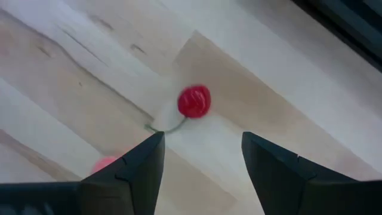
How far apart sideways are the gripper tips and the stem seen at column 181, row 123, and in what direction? Left: 0.018 m
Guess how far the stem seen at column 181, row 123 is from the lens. Around 0.159 m
